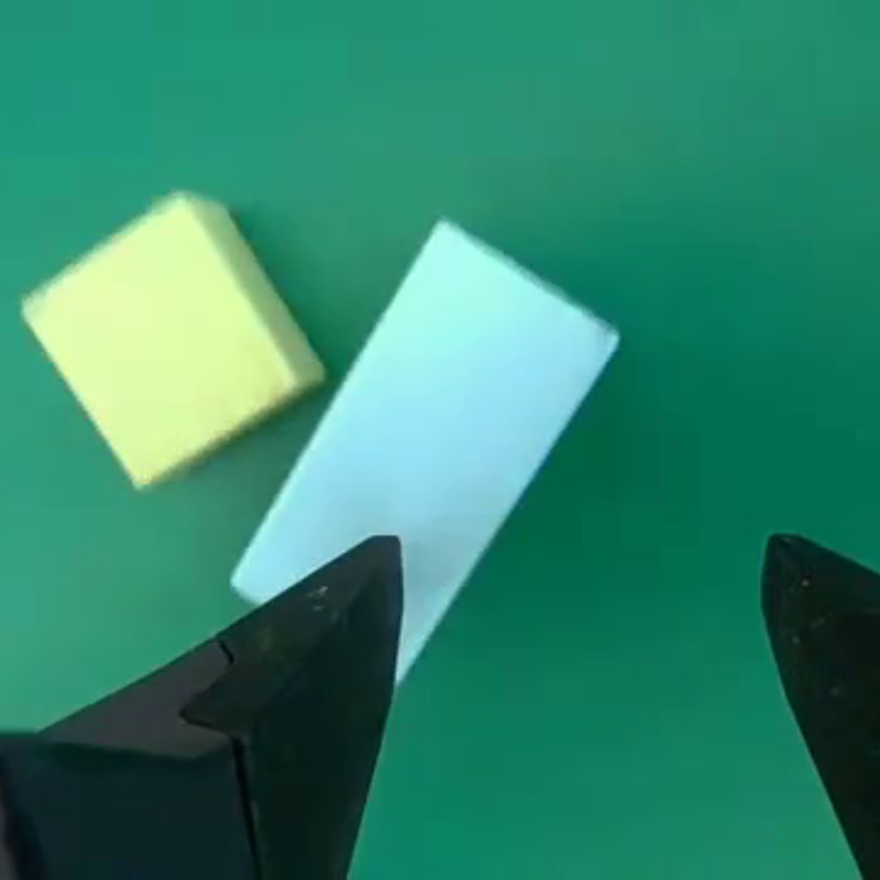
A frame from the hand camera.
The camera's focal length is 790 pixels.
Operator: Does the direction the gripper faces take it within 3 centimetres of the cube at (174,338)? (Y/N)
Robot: N.
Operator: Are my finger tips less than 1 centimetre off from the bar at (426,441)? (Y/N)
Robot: N.
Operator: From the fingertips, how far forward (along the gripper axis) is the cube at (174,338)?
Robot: The cube at (174,338) is 0.8 centimetres ahead.
